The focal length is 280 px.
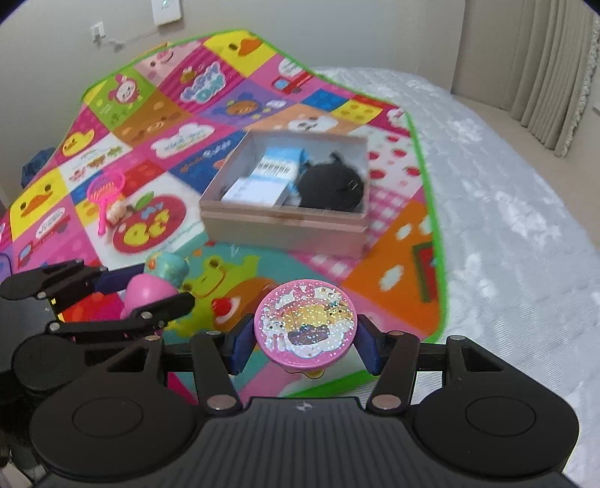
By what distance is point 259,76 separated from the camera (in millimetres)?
701

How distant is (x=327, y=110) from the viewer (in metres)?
0.636

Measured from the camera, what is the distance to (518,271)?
0.320 meters

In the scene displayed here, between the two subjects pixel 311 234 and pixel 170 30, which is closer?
pixel 311 234

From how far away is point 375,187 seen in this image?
42.6 cm

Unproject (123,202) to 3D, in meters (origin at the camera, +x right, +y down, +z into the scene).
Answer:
(-0.330, -0.092, 0.427)

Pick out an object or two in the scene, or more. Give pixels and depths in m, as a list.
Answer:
- round pink glittery toy [305, 323]: 0.119 m
- blue-white carton [266, 176]: 0.374 m
- open beige cardboard box [285, 222]: 0.311 m
- bright patchwork play mat [158, 150]: 0.542 m

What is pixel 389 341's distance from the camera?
0.093 metres

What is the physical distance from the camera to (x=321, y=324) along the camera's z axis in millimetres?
118

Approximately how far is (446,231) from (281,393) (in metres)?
0.311

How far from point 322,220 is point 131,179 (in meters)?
0.418

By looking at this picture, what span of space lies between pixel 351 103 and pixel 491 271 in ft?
1.786

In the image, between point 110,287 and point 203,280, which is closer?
point 110,287

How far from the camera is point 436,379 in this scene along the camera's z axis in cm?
24.0

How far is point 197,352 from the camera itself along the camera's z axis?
7.9 centimetres

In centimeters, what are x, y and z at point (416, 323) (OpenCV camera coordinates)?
(11.9, 7.5, 27.6)

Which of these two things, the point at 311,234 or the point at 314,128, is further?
the point at 314,128

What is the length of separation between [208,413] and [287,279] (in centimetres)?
26.7
